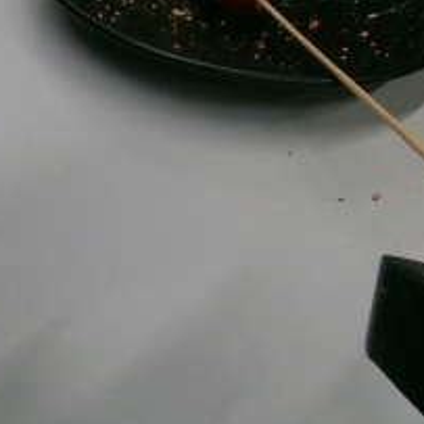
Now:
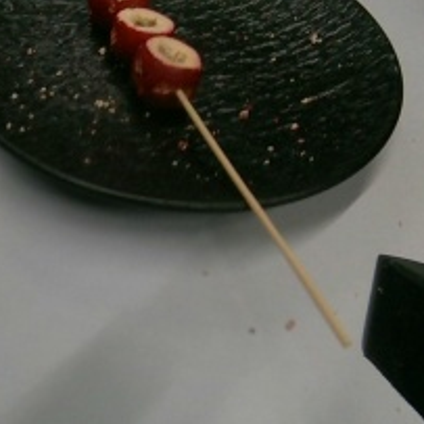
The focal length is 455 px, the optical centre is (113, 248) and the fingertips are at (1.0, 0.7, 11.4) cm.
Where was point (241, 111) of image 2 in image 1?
[310, 23]
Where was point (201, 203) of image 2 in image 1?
[287, 76]
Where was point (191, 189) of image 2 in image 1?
[278, 70]
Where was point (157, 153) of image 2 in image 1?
[238, 49]
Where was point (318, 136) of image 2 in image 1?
[389, 41]
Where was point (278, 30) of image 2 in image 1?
out of view
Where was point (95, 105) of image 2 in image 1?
[172, 13]
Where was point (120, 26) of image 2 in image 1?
out of view
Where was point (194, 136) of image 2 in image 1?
[270, 39]
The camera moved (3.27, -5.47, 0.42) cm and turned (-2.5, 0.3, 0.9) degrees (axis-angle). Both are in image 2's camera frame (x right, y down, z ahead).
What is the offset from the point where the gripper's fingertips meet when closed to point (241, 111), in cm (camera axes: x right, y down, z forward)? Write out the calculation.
Match in image 1: (310, 23)
Lens distortion: small
With the camera's turn undone = (310, 23) rotated by (2.5, -0.3, -0.9) degrees = (308, -5)
Disparity in y = -5 - 111 = -116 px
Pixels from centre = -5 - 248 = -253 px
Depth = (focal length * move down - pixels from centre * move ahead) / disparity = (455 * (-5.47) - (-253) * 0.42) / (-116) = (-2488.85 - (-106.26)) / (-116) = -2382.59 / (-116) = 20.5 cm
Right of the camera = (x - centre x) * depth / focal length = (241 - 113) * 20.5 / 455 = 5.8 cm
Down from the camera = (y - centre y) * depth / focal length = (111 - 248) * 20.5 / 455 = -6.2 cm
Offset = (right, down, depth) - fingertips = (5.8, -6.2, 20.5) - (1.0, 0.7, 11.4) = (4.8, -6.9, 9.1) cm
Between the fingers? no
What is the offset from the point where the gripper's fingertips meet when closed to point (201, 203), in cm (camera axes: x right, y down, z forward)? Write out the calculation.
Match in image 1: (287, 76)
Lens distortion: small
With the camera's turn undone = (287, 76) rotated by (2.5, -0.3, -0.9) degrees = (284, 51)
Disparity in y = 51 - 203 = -152 px
Pixels from centre = 51 - 248 = -197 px
Depth = (focal length * move down - pixels from centre * move ahead) / disparity = (455 * (-5.47) - (-197) * 0.42) / (-152) = (-2488.85 - (-82.74)) / (-152) = -2406.11 / (-152) = 15.8 cm
Right of the camera = (x - centre x) * depth / focal length = (201 - 113) * 15.8 / 455 = 3.1 cm
Down from the camera = (y - centre y) * depth / focal length = (203 - 248) * 15.8 / 455 = -1.6 cm
Offset = (right, down, depth) - fingertips = (3.1, -1.6, 15.8) - (1.0, 0.7, 11.4) = (2.1, -2.3, 4.4) cm
Between the fingers? no
